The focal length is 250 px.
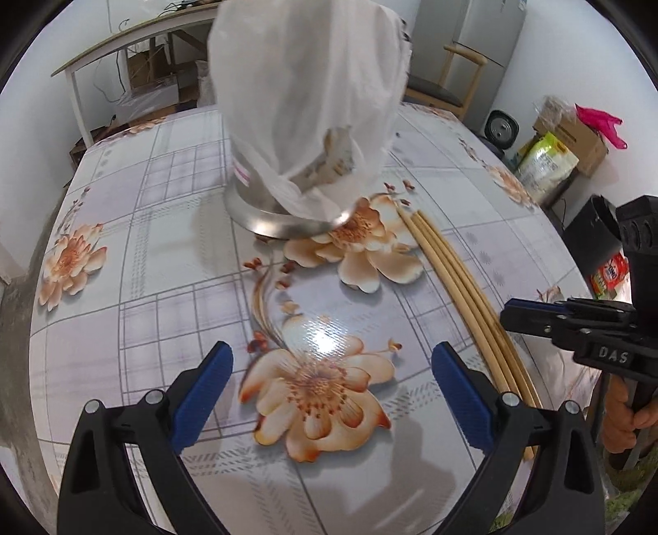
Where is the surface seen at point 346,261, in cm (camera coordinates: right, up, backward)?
(1.2, 1.1, -17.9)

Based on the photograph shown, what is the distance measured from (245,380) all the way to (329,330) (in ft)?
0.19

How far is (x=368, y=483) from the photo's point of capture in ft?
0.33

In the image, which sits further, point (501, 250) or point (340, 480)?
point (501, 250)

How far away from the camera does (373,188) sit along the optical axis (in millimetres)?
232

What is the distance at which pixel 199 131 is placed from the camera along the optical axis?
0.856 ft

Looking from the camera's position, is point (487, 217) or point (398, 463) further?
point (487, 217)

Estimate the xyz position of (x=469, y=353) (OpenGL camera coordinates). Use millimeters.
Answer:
(98, -53, -152)

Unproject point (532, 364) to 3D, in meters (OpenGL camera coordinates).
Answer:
(0.168, -0.071, -0.149)

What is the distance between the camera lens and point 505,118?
1102 mm

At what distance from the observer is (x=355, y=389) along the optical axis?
0.435ft

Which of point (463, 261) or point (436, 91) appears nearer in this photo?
point (463, 261)

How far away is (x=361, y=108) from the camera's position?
4.11 inches

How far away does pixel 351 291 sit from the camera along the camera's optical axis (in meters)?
0.17

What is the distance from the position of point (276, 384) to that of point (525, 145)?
85.29 inches

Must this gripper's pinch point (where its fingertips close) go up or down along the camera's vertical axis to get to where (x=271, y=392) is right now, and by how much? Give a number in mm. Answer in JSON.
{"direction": "down", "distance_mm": 28}

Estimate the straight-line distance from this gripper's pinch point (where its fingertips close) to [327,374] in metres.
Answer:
0.02

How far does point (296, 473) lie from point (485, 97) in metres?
2.41

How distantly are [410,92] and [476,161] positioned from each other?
804 millimetres

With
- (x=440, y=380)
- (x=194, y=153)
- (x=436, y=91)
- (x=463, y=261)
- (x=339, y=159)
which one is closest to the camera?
(x=440, y=380)

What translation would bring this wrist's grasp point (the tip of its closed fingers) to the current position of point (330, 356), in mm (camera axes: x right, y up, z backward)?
(1, -11, -11)

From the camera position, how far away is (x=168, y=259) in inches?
6.33

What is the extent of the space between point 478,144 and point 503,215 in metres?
0.23

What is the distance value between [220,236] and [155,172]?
0.477ft

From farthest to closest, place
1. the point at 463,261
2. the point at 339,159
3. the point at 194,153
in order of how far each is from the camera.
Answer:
the point at 194,153 > the point at 463,261 > the point at 339,159

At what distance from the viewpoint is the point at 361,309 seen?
0.16 meters

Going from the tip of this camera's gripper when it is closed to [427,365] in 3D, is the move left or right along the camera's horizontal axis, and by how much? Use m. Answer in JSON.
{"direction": "right", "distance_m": 0.062}
